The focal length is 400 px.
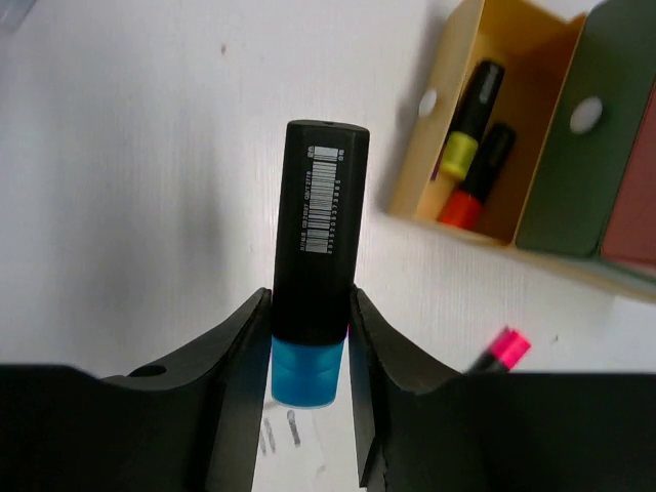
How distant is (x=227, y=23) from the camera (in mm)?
310

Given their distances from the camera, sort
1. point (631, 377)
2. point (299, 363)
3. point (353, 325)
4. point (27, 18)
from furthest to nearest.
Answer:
point (27, 18) → point (299, 363) → point (353, 325) → point (631, 377)

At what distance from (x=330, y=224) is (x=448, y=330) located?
0.29m

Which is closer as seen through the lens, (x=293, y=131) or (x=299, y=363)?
(x=293, y=131)

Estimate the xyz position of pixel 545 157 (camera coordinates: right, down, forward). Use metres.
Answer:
(0.157, -0.068, 0.288)

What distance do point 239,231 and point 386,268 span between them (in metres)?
0.13

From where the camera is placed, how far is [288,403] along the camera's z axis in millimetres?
145

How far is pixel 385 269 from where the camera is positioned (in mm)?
357

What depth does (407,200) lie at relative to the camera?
0.31m

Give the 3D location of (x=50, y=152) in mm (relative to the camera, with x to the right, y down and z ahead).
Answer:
(-204, -73, 292)

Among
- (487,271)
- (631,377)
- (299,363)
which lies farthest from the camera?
(487,271)

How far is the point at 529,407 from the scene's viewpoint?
0.03 meters

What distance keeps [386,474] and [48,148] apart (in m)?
0.33

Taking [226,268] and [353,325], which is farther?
[226,268]

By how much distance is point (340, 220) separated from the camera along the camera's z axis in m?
0.12

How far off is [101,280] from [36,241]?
53mm

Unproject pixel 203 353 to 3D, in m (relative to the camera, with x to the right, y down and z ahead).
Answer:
(-0.027, 0.021, 0.085)

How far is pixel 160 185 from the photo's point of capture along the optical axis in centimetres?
31.0

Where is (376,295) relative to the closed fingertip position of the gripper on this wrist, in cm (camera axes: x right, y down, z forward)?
(4.9, 2.2, 20.8)

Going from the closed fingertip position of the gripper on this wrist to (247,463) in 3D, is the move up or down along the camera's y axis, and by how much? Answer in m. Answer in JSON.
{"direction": "down", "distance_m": 0.035}

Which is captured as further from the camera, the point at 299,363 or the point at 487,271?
the point at 487,271

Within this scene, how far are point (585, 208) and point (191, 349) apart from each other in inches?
9.70

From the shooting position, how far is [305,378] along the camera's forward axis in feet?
0.46

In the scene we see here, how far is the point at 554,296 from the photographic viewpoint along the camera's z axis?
0.40 meters

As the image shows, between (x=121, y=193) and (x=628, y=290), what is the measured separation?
416 mm

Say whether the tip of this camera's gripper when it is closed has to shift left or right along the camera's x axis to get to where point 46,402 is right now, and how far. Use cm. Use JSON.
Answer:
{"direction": "left", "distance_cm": 1.7}

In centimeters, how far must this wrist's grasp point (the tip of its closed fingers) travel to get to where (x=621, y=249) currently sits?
17.5
